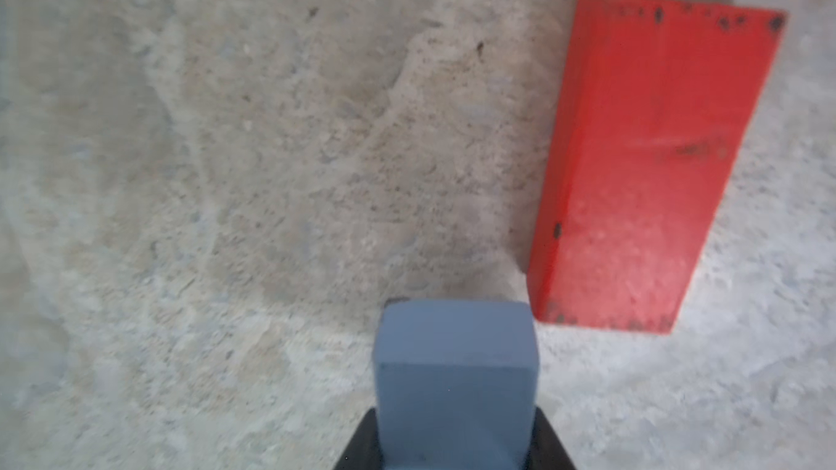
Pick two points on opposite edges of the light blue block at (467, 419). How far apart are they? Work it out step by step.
Real size ≈ 2.7 cm
Edges: (377, 419), (533, 419)
Size in pixels = 533 - 377 = 156 px
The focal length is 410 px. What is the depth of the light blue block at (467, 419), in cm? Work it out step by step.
Distance = focal length * real size / size in pixels = 410 * 2.7 / 156 = 7.1 cm
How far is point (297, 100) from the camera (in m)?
0.082
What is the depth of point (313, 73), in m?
0.080
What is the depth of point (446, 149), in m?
0.085
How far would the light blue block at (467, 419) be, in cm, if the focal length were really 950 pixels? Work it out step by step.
Distance = focal length * real size / size in pixels = 950 * 2.7 / 156 = 16.4 cm
